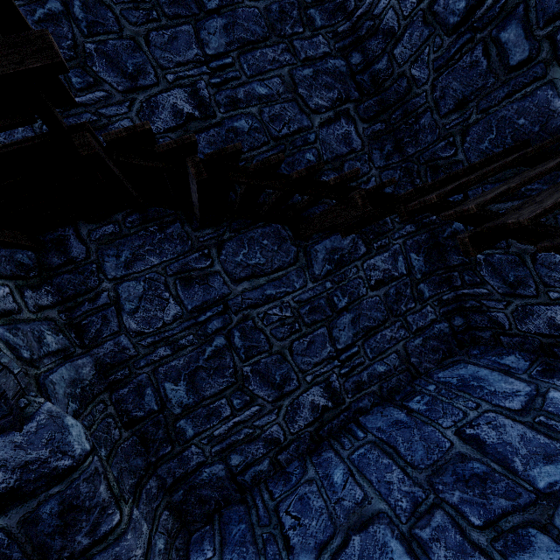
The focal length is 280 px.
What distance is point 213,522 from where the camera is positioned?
412cm

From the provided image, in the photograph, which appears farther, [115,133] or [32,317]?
[32,317]

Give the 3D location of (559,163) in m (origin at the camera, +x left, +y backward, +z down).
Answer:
(-2.49, -2.49, -1.04)

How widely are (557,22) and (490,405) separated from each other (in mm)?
4510

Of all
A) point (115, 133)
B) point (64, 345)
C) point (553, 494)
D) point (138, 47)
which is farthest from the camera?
point (138, 47)

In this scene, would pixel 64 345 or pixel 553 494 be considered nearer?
pixel 553 494

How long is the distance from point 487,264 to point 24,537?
21.0ft

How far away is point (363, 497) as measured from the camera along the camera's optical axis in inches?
138

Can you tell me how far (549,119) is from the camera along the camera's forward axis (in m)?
3.14

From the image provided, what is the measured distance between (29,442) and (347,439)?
4.06m

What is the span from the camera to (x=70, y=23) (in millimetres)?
3789

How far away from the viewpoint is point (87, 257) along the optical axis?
3830 millimetres

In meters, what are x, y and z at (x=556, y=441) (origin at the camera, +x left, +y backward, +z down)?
(-3.12, -3.16, 1.82)

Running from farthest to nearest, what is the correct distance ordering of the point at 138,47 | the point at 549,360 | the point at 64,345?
the point at 549,360 > the point at 138,47 > the point at 64,345

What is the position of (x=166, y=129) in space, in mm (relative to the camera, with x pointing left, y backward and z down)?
(1658, -4098, -2196)

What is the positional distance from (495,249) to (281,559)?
16.7 feet

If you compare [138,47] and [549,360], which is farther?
[549,360]

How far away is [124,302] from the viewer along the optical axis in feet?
13.0

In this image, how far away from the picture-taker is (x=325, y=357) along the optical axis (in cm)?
473

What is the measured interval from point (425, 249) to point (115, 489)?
18.4 feet

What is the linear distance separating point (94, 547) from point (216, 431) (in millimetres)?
1952

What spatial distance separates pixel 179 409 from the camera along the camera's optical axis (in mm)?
4129

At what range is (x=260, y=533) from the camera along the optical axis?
366cm
